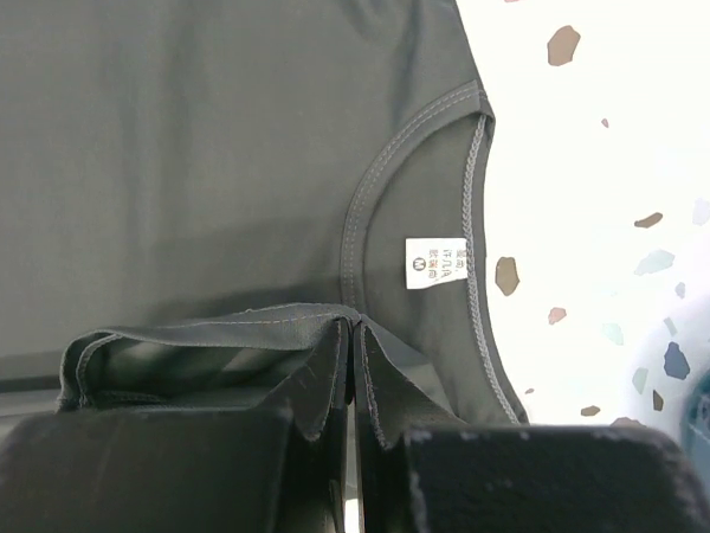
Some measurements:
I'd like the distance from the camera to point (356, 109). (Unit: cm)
Depth: 22.7 centimetres.

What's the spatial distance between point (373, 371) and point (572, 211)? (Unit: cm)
17.5 centimetres or so.

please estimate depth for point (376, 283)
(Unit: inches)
Close to 9.5 inches.

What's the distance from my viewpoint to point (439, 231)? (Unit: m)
It's 0.235 metres away.

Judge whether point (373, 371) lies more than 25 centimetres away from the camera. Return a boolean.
false

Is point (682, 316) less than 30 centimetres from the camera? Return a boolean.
true

